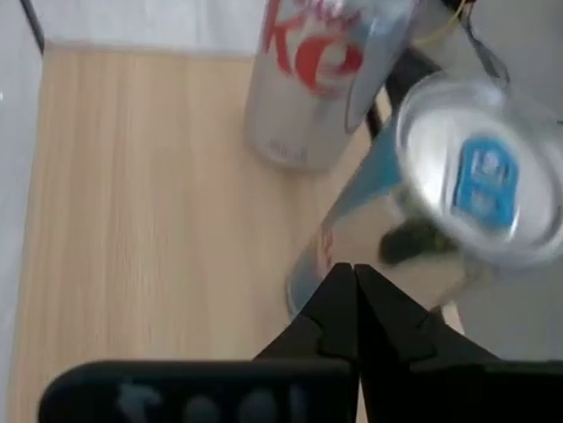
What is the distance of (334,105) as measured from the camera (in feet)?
0.61

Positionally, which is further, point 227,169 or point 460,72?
point 460,72

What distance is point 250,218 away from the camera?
0.22m

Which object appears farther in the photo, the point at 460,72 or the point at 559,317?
the point at 460,72

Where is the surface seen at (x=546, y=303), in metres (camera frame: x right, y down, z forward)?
(0.900, 0.315, 1.280)

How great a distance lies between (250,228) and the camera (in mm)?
218

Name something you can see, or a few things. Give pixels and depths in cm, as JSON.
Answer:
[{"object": "cola can", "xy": [317, 63], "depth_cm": 16.7}, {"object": "blue can", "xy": [457, 223], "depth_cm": 10.6}]

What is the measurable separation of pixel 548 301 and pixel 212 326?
1471 mm

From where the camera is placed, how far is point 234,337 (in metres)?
0.19

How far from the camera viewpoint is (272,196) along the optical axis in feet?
0.75

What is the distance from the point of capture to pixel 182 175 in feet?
0.74

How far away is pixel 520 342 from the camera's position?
119.5 cm

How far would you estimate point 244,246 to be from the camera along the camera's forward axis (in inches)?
8.36

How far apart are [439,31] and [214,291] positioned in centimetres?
206.5

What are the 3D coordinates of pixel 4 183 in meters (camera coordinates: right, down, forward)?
(-0.165, -0.017, 0.252)

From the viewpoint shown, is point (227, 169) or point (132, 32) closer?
point (227, 169)

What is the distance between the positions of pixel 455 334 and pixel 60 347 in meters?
0.17

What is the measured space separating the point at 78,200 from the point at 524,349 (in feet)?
4.51
